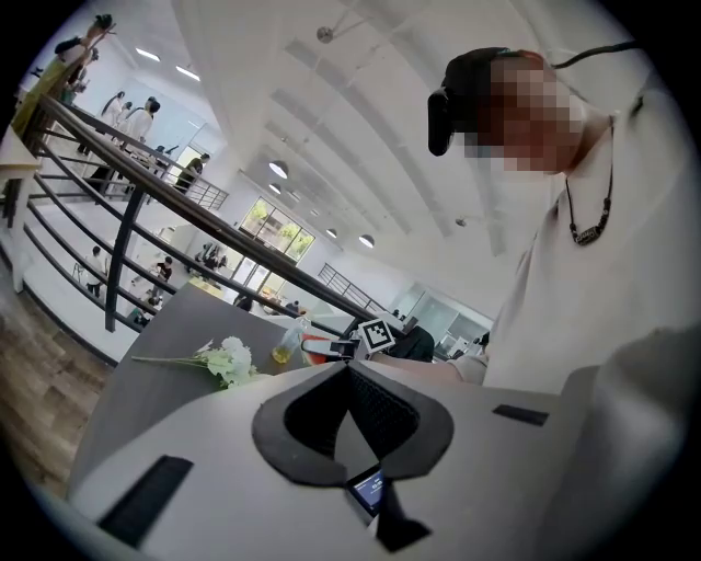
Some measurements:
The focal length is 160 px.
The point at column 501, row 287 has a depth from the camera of 2.764 meters.
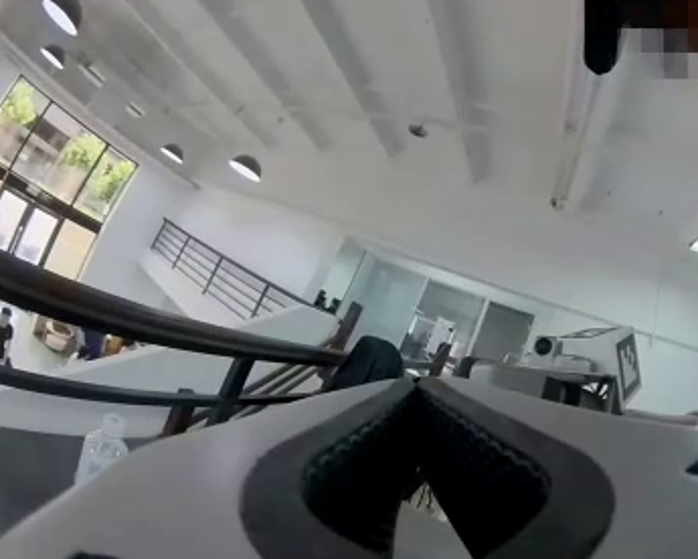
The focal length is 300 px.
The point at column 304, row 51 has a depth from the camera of 3.243 meters.
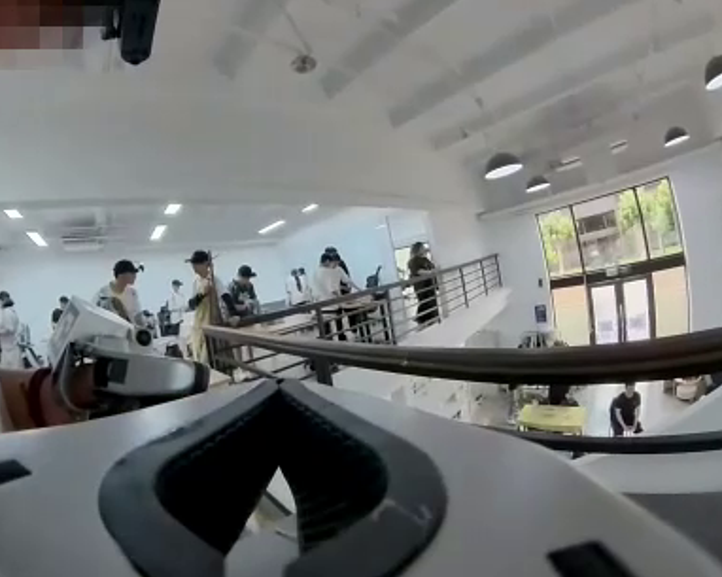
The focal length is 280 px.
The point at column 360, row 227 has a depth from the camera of 6.111 meters.
